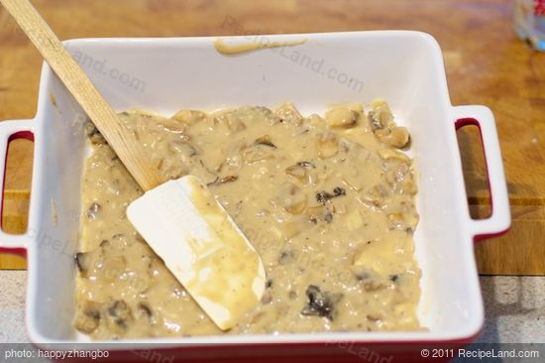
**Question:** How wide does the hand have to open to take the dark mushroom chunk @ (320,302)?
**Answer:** 15 mm

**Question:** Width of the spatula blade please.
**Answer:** 45 mm

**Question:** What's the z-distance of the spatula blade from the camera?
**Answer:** 617 mm

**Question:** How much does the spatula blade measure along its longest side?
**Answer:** 87 mm

